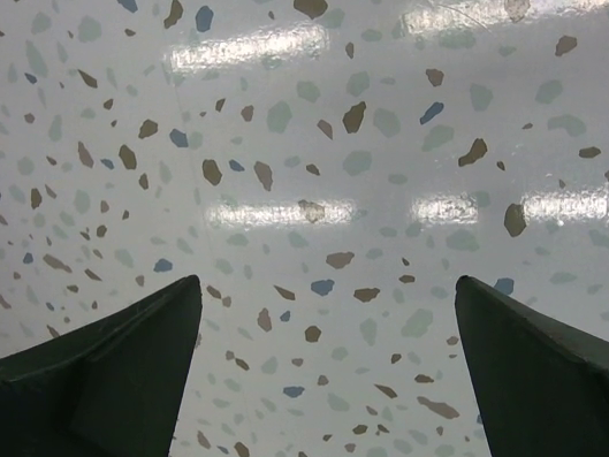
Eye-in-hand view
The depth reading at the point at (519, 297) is 27.6 centimetres.
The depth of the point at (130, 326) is 10.1 centimetres.
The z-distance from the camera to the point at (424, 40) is 24.7 centimetres.
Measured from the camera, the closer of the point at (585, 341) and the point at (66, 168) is the point at (585, 341).
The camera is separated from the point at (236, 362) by 37.9 centimetres.
